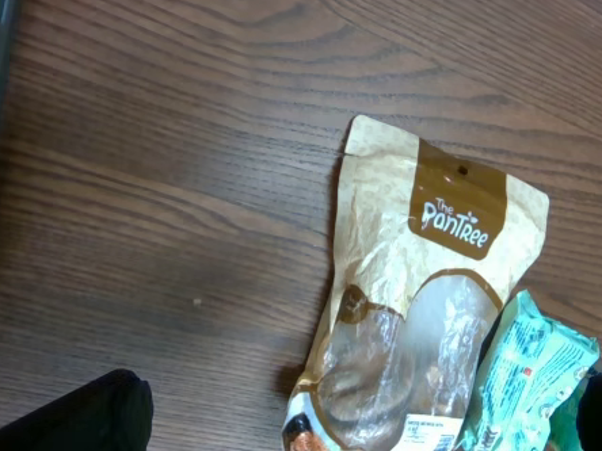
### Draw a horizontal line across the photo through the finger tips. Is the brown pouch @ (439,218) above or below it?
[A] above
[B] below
[A]

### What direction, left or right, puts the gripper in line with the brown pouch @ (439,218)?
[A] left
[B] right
[B]

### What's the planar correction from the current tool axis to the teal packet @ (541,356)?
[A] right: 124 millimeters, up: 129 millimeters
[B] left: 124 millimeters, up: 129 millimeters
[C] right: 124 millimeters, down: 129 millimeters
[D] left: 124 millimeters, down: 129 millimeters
[C]

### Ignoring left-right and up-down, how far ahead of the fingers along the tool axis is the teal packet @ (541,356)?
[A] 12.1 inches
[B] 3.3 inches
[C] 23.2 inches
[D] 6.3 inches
[D]

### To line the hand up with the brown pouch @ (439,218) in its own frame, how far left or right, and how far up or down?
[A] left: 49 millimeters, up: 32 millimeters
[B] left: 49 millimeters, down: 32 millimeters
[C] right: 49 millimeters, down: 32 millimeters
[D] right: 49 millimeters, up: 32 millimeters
[C]

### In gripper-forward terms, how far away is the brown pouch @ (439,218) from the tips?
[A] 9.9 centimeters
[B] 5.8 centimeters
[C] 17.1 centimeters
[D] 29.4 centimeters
[C]

